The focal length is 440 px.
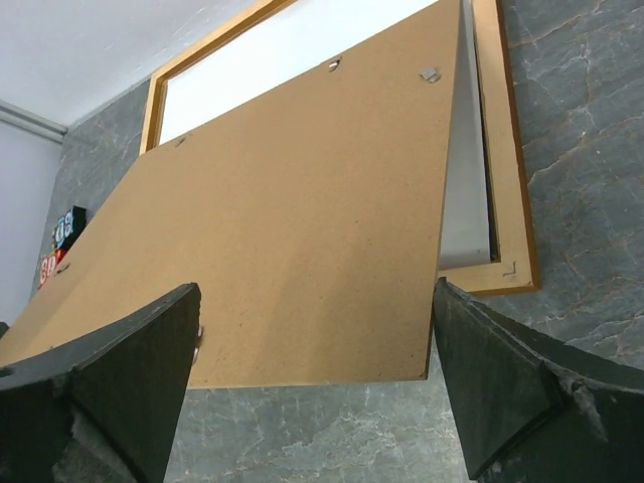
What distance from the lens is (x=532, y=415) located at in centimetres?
7.9

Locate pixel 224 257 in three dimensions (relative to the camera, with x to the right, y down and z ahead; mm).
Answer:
(-58, 9, 258)

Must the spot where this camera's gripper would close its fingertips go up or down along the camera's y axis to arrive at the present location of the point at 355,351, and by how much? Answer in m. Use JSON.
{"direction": "down", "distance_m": 0.024}

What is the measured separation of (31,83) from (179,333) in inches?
31.10

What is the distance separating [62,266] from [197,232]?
0.689ft

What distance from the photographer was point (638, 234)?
22.5cm

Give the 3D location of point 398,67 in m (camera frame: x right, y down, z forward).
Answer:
(0.051, -0.115, 0.289)

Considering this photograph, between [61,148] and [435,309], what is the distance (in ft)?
2.767

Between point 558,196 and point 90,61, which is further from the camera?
point 90,61

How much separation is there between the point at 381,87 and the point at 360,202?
10.6cm

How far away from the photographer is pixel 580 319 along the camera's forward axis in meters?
0.231

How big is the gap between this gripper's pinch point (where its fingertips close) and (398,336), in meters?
0.035

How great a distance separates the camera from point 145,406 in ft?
0.332

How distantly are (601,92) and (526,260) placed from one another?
0.365ft

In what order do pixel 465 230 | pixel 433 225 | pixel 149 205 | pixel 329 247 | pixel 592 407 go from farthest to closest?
pixel 149 205
pixel 465 230
pixel 329 247
pixel 433 225
pixel 592 407

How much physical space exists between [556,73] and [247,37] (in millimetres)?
345

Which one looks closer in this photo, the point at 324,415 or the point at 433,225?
the point at 433,225

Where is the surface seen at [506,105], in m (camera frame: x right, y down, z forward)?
(0.114, -0.084, 0.269)

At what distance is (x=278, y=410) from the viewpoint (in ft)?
1.105

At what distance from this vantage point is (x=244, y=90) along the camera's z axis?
0.472m

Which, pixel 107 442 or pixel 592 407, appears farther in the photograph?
pixel 107 442

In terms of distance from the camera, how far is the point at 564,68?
269mm

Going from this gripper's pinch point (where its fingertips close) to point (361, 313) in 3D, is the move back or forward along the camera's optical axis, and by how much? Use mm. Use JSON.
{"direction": "forward", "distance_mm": 24}

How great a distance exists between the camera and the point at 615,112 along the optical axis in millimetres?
246

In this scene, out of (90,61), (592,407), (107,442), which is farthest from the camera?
(90,61)

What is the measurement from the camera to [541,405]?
0.076m

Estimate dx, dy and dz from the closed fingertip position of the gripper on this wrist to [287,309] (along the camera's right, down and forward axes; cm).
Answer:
(-1.3, 1.4, 4.9)
